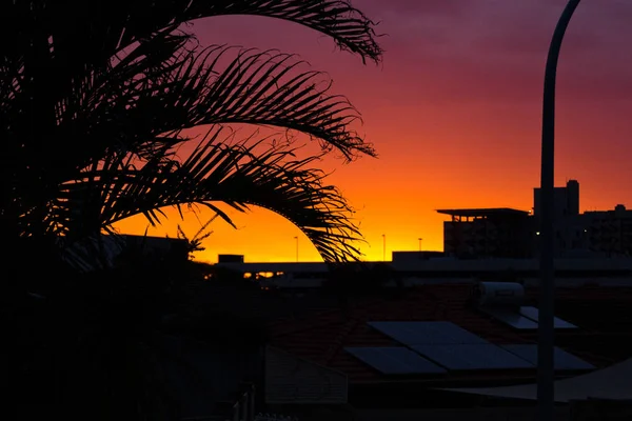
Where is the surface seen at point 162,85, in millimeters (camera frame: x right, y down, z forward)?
(-932, -759, 5645)

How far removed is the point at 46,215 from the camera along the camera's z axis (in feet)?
17.6

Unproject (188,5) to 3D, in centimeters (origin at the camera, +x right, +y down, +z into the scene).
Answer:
(-78, -125, 567)

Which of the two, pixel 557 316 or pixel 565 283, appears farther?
pixel 565 283

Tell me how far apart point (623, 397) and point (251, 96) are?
19.6m

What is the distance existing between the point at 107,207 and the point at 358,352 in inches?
1070

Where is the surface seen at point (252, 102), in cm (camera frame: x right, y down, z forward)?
(-42, -71, 610)

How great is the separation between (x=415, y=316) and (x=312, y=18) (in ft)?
111

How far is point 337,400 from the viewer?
2848 centimetres

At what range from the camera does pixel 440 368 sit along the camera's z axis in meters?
31.1

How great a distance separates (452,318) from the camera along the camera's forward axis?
39500 millimetres

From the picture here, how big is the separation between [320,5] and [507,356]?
29.1 meters

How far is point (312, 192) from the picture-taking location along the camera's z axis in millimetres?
6289

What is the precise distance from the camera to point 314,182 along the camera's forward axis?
6301 mm

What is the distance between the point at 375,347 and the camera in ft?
108

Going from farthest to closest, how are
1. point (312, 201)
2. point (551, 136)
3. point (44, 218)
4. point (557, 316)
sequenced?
point (557, 316) → point (551, 136) → point (312, 201) → point (44, 218)

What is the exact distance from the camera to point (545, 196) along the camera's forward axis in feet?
36.7

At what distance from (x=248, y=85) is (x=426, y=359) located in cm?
2705

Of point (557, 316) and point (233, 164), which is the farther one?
point (557, 316)

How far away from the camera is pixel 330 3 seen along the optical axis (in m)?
6.17

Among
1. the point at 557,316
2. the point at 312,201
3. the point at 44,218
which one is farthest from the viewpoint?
the point at 557,316

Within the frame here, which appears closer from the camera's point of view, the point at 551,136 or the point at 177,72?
the point at 177,72

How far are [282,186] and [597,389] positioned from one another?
799 inches
